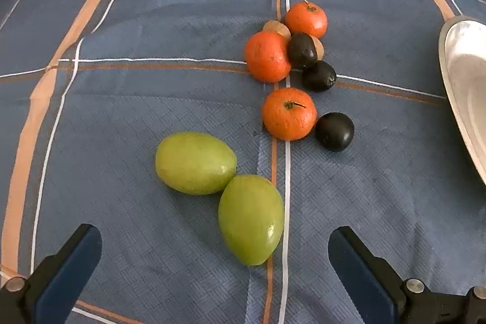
Reading across the image the way English is read, which one comes earlier, the green fruit at (251, 209) or the dark fruit at (335, 127)?
Answer:
the green fruit
Counting the green fruit at (251, 209) and the dark fruit at (335, 127), how many lie further right in the image than the dark fruit at (335, 127): one or none?
Answer:
none
